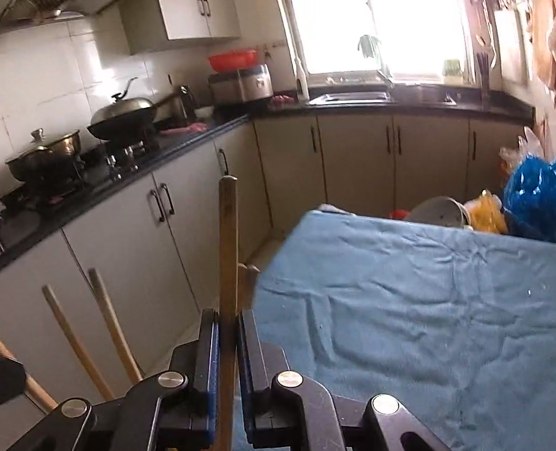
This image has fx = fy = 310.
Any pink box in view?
No.
Find out if the point at (385, 266) is farther than 30 cm from the camera
Yes.
